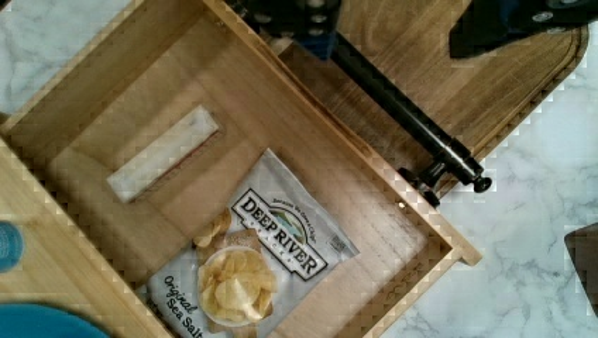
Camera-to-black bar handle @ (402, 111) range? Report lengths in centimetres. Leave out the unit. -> 37.8
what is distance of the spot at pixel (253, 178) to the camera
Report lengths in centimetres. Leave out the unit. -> 42.4
